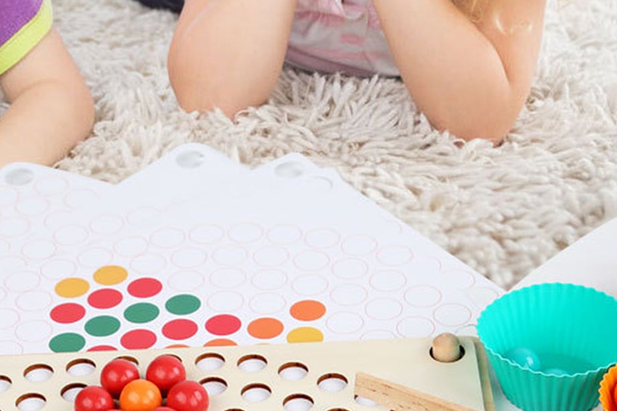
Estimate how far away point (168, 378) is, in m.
0.591
